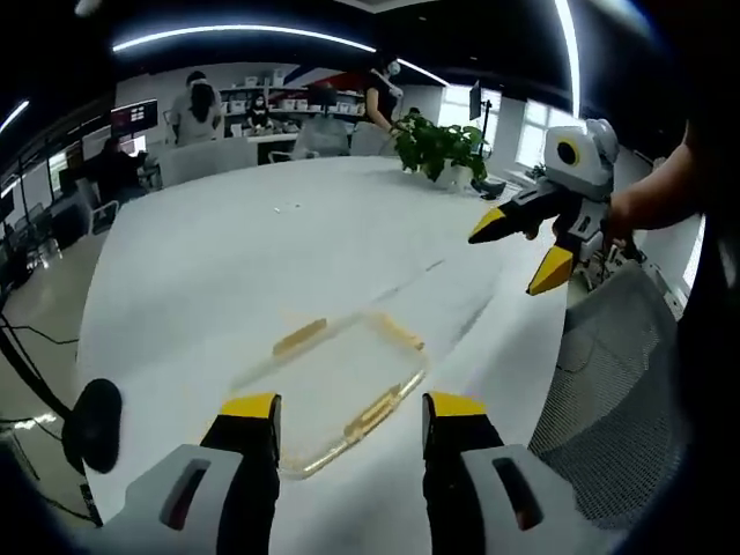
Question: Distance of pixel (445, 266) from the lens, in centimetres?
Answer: Approx. 39.5 centimetres

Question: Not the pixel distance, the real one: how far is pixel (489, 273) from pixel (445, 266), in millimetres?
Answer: Approx. 89 millimetres

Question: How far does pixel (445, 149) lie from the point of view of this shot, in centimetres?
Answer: Approx. 72.6 centimetres

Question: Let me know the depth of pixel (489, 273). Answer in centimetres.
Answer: Approx. 39.8 centimetres

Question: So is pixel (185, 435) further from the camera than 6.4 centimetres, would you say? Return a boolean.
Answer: True

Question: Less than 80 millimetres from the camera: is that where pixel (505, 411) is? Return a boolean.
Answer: False

